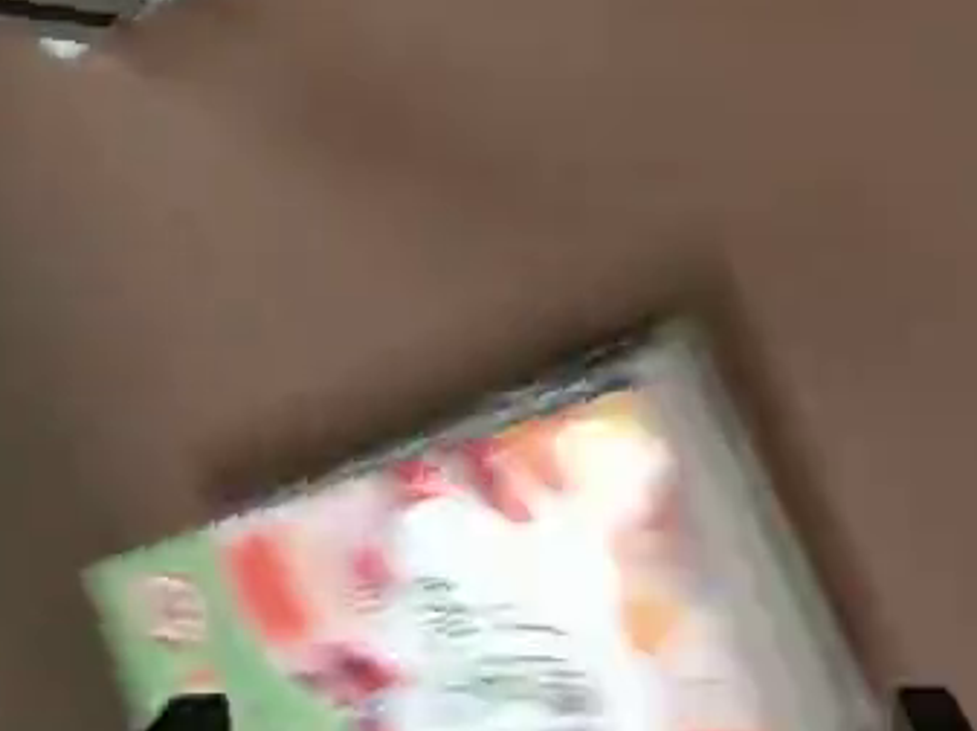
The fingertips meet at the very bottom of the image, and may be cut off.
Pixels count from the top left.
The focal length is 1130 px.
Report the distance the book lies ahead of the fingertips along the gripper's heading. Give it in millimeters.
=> 236 mm
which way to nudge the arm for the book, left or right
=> left
